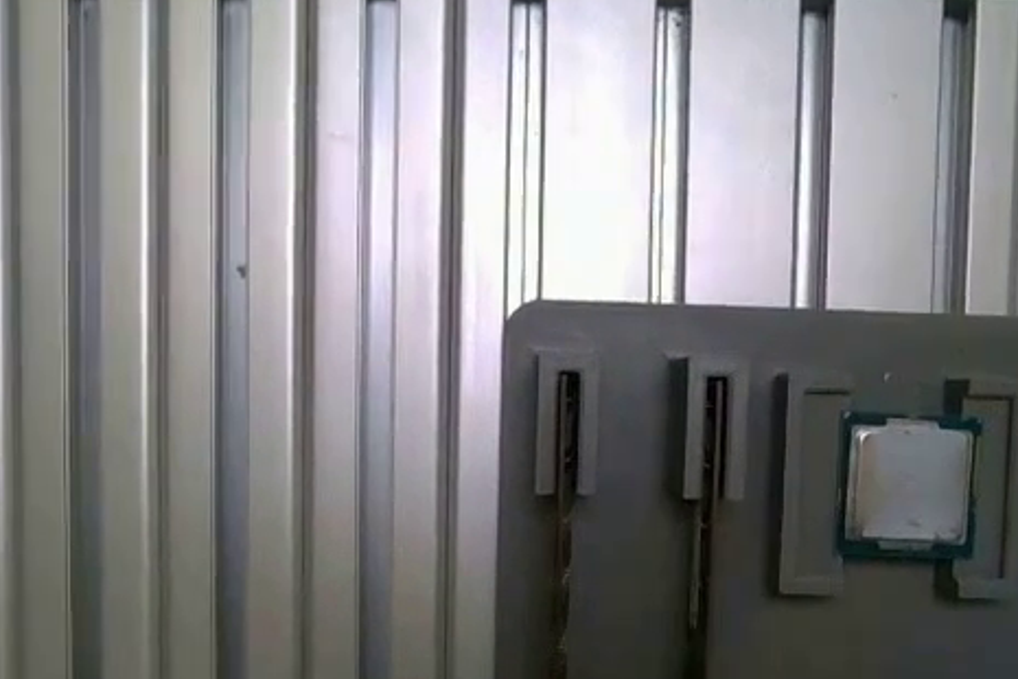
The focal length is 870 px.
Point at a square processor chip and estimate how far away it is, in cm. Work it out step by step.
Location: (907, 478)
Edge pixels: (904, 558), (911, 416)
Span in pixels = sqrt((911 - 904)**2 + (558 - 416)**2) = 142 px
True span ~ 3.7 cm
Distance = focal length * true span / span in pixels = 870 * 3.7 / 142 = 22.7 cm
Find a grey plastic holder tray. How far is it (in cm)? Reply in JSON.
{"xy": [896, 675], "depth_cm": 23.5}
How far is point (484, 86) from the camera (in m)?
0.233
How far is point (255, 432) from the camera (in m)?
0.236
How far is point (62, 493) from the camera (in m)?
0.234
